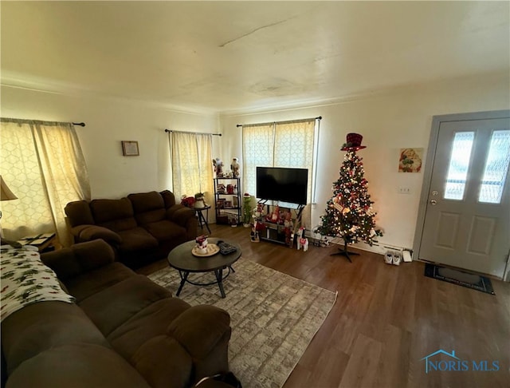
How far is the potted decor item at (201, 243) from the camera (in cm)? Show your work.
Edges: (201, 235), (201, 254)
Real span ≈ 22.0 cm
Span in pixels = 254 − 235 = 19 px
Focal length ≈ 210 px
Distance = focal length × real span ÷ span in pixels = 210 × 22.0 ÷ 19 = 243.2 cm
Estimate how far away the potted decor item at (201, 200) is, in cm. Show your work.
Edges: (200, 192), (200, 209)
Real span ≈ 34.0 cm
Span in pixels = 209 − 192 = 17 px
Distance = focal length × real span ÷ span in pixels = 210 × 34.0 ÷ 17 = 420.0 cm
